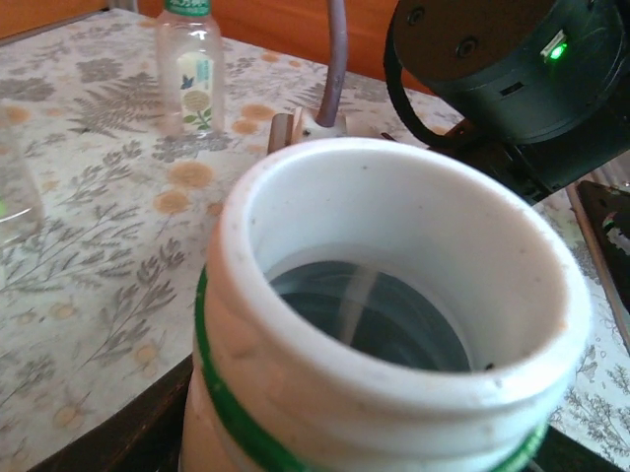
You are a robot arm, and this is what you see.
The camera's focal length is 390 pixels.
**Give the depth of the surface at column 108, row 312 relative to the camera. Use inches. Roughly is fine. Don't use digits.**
nine inches

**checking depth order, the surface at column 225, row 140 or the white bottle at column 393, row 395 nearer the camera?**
the white bottle at column 393, row 395

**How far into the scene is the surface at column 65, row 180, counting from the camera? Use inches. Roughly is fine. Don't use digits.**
thirteen inches

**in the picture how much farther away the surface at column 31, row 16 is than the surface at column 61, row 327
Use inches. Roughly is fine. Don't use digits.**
twelve inches

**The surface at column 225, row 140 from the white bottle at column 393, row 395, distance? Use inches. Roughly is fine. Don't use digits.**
fifteen inches

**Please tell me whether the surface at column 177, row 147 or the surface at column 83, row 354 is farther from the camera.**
the surface at column 177, row 147

